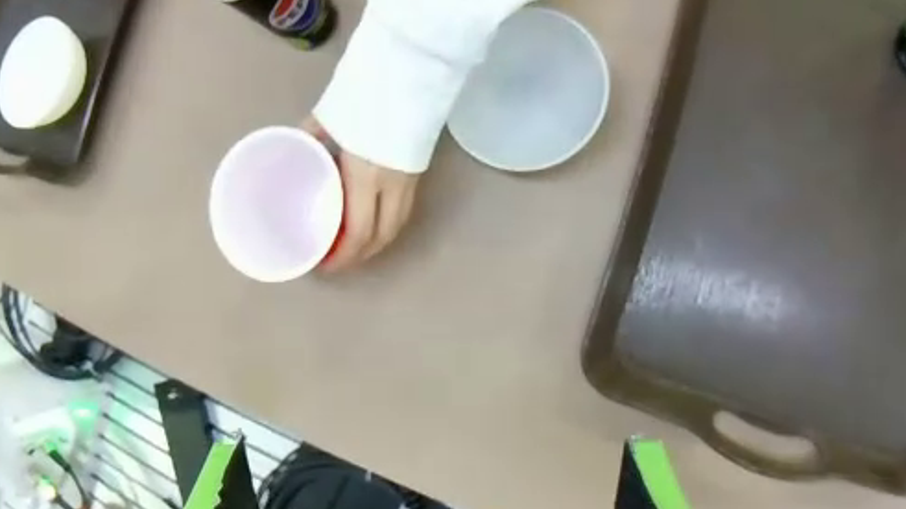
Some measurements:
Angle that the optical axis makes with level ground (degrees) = 74
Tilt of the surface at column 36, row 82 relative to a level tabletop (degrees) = 1
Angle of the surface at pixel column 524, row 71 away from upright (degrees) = 83
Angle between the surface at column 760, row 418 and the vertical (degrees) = 86
